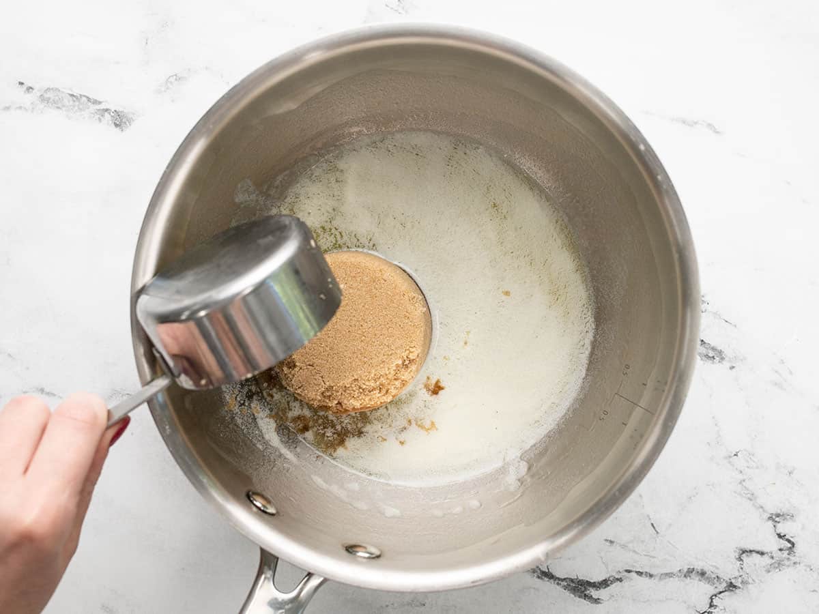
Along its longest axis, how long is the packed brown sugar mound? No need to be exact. I'd put the packed brown sugar mound at 7 cm.
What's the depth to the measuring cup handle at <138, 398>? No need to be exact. 32 cm or so.
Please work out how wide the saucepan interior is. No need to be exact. About 21 cm.
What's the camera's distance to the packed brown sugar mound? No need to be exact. It's roughly 40 cm from the lens.
